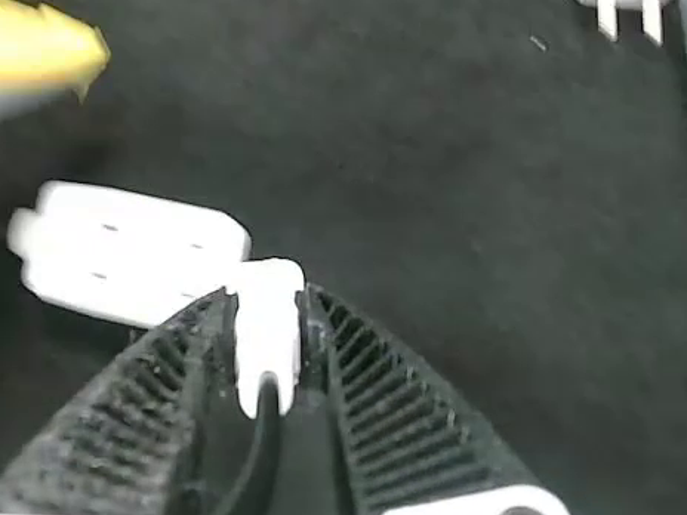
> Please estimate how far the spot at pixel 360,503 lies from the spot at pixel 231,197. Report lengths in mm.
119 mm
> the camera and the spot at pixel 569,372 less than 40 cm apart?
yes
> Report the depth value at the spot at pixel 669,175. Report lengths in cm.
19.5 cm
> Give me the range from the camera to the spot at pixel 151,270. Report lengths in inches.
7.2 in
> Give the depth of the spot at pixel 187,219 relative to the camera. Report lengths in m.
0.185 m
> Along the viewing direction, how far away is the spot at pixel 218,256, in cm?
18.4 cm
